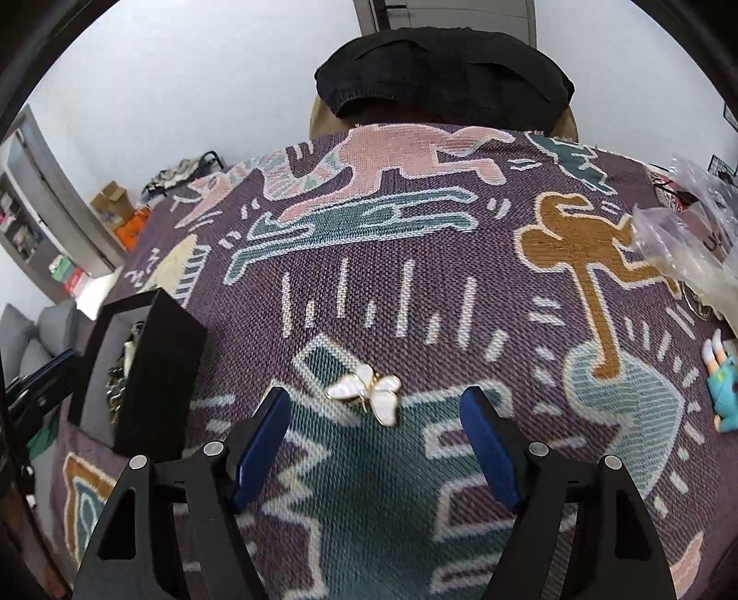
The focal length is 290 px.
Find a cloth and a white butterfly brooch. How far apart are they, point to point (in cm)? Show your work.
Cloth: pixel (444, 257), depth ≈ 20.0 cm
White butterfly brooch: pixel (365, 386), depth ≈ 15.4 cm
Offset in the image plane ≈ 9.9 cm
Depth offset = 20.0 - 15.4 = 4.6 cm
Total distance = sqrt(offset in the image plane^2 + depth offset^2) = sqrt(9.9^2 + 4.6^2) = 10.9 cm
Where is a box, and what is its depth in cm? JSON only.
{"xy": [152, 415], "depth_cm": 13.3}
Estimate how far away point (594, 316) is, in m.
0.15
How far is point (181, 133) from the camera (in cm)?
119.4
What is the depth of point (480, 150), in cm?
27.3
